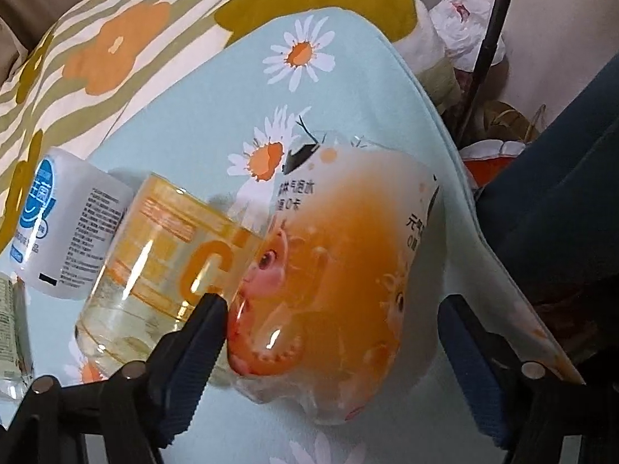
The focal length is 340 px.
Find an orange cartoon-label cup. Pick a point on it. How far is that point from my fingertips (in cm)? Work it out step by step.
Where the fingertips would meet: at (332, 306), depth ≈ 12.9 cm
Orange cartoon-label cup: at (347, 278), depth ≈ 9.2 cm
Forward = object depth − fingertip depth = 9.2 − 12.9 = -3.7 cm
Right of the fingertips ≈ 0.4 cm
Down from the fingertips ≈ -1.8 cm
Distance = √(forward² + right² + down²) = √((-3.7)² + 0.4² + (-1.8)²) = 4.1 cm
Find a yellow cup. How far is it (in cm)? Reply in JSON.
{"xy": [173, 267], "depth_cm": 10.9}
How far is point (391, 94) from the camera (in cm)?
14.9
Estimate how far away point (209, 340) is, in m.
0.088
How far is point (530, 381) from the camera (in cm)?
6.3
